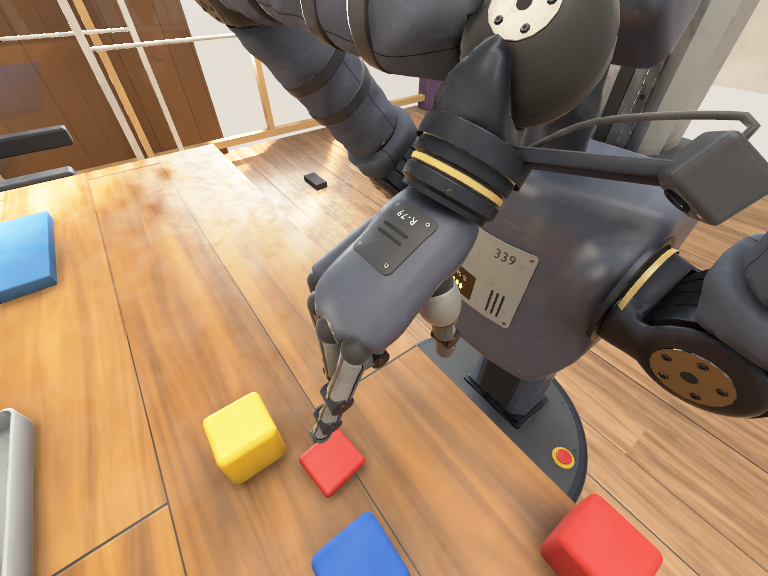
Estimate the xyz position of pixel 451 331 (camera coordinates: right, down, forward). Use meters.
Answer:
(0.048, 0.031, 0.245)

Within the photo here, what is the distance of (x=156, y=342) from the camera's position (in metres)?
0.415

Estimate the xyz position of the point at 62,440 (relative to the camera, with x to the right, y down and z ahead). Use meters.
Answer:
(-0.309, 0.147, 0.330)

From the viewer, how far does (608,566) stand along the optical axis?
219 millimetres

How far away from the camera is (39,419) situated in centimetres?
34.6

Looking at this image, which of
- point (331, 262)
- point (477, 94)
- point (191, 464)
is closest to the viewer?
point (477, 94)

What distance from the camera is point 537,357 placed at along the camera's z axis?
0.442m

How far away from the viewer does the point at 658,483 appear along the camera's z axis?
3.235 feet

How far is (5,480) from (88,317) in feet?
0.660

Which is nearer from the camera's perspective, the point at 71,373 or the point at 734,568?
the point at 71,373

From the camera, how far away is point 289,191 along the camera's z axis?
2.278 meters

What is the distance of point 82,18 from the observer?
182.5cm

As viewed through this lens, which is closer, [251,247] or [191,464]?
[191,464]

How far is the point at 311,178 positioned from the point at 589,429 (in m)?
2.061

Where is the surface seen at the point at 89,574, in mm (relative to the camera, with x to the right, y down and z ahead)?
(-220, 214, 257)

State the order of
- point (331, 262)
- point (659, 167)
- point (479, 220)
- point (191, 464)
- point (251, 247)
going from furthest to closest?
point (251, 247), point (191, 464), point (331, 262), point (479, 220), point (659, 167)

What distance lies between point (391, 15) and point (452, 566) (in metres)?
0.366

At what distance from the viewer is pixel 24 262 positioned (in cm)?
50.2

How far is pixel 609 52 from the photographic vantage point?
15.5 centimetres

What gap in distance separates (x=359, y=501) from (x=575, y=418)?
30.36 inches

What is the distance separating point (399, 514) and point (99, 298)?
477 mm

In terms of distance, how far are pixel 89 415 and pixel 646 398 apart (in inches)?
58.23

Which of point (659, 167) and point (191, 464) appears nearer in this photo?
point (659, 167)
